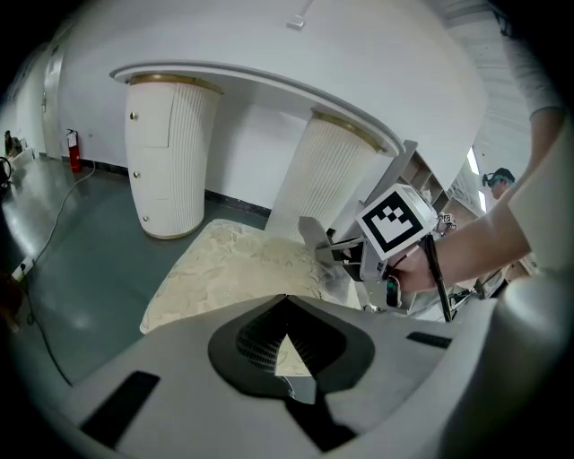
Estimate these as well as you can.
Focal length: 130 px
Which is nearer in depth, the surface at (234, 129) or the surface at (348, 289)?
Answer: the surface at (348, 289)
Work out how far the surface at (206, 323) is from the camera's viewpoint. No need to be exact.
Answer: 6 centimetres
what is distance of the surface at (169, 229) to the camera
No need to be exact.
Answer: 57 centimetres
